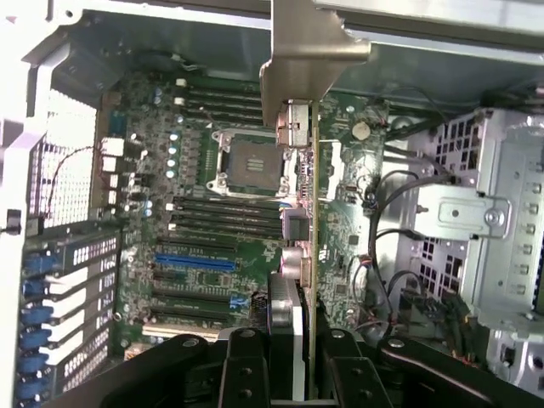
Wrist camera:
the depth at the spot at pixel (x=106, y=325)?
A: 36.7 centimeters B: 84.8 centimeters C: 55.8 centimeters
A
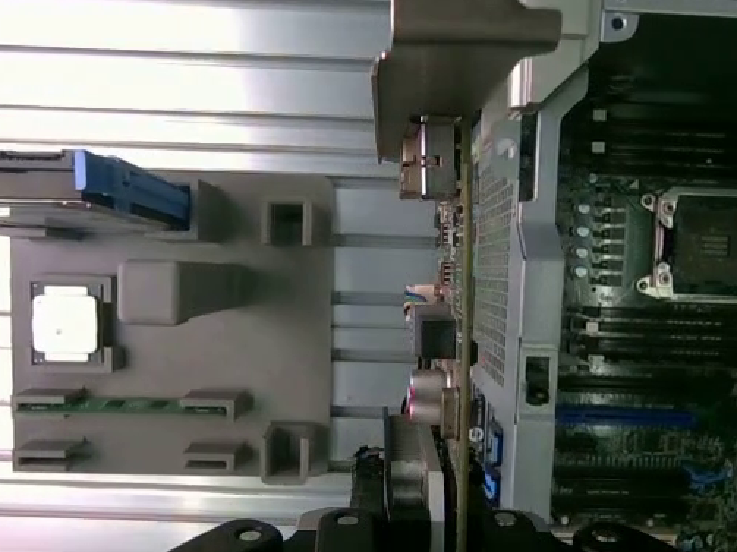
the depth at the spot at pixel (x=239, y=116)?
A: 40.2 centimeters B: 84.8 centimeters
A
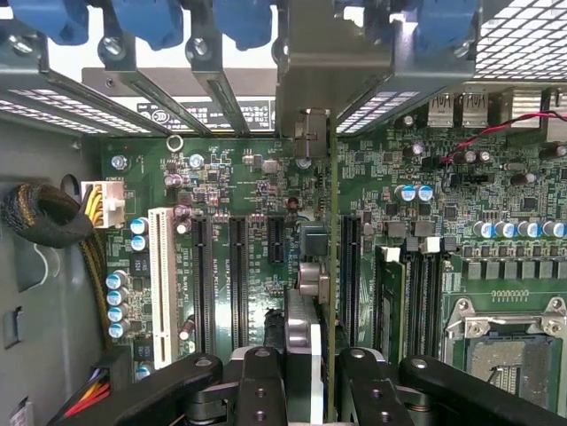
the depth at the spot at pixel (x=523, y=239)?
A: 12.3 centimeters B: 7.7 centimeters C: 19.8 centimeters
C
